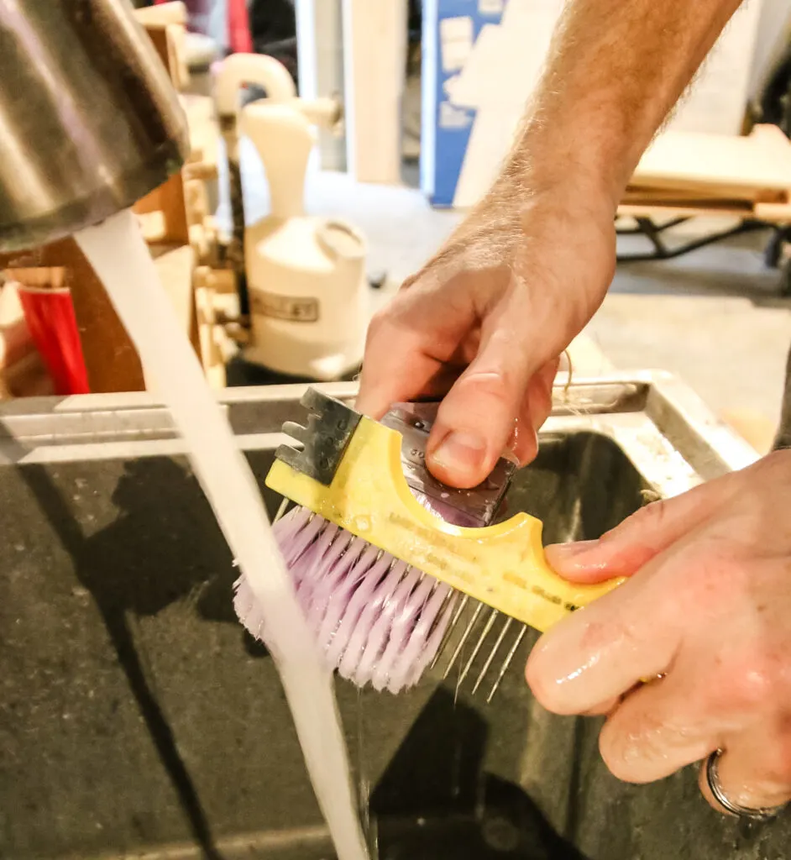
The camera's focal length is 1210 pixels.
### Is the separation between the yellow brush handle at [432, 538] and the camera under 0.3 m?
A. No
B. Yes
A

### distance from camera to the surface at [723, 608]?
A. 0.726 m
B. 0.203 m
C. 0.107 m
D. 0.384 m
D

